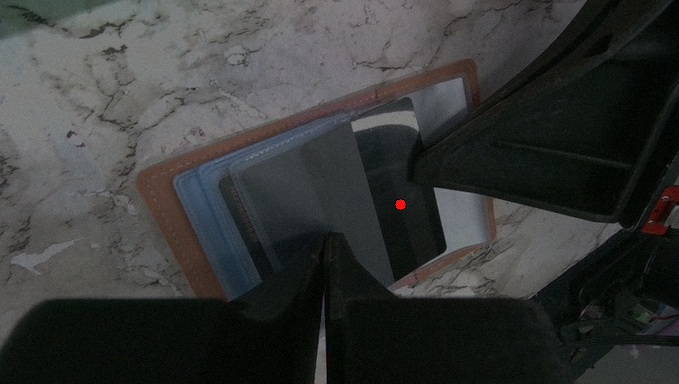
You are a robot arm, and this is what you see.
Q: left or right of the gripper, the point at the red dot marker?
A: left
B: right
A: B
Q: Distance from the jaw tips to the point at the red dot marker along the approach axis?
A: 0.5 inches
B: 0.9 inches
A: B
